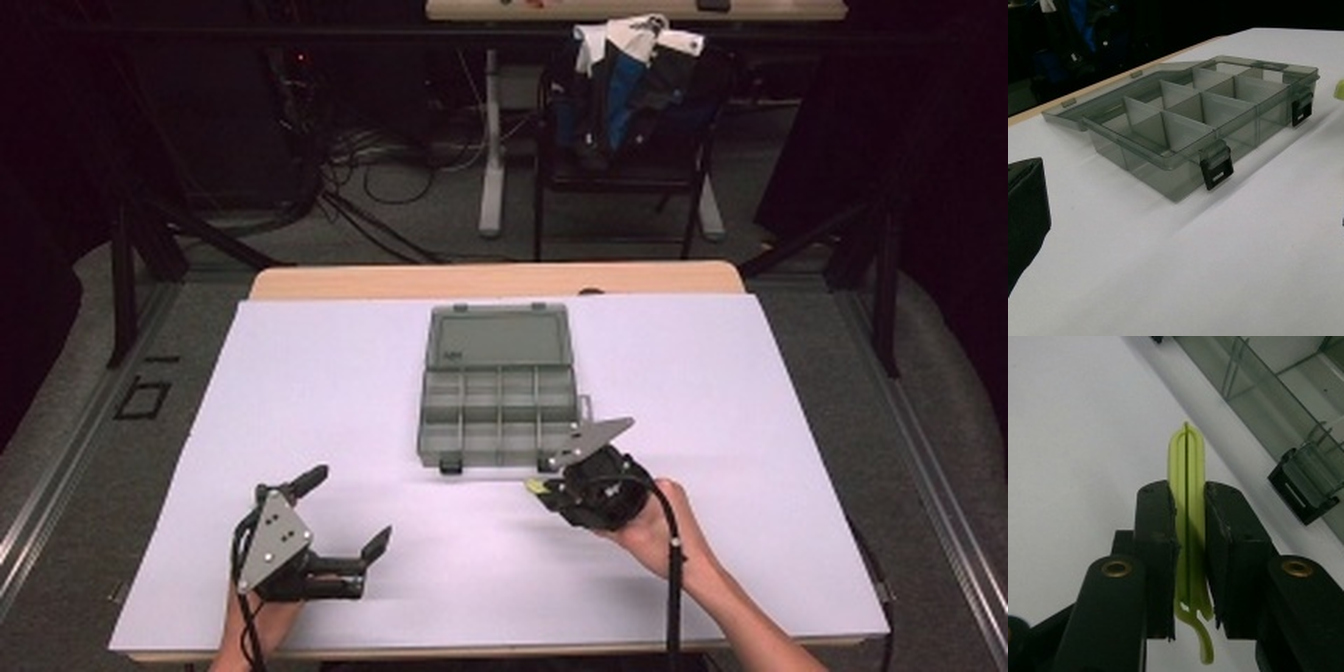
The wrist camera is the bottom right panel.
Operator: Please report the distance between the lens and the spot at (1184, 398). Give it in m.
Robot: 0.181
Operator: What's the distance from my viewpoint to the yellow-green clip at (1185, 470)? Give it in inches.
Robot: 3.4
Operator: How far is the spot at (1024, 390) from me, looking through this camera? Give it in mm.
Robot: 177
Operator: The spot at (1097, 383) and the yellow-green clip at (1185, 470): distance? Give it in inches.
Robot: 4.6
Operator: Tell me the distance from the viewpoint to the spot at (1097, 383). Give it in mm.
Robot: 181
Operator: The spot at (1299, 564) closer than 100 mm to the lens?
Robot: yep
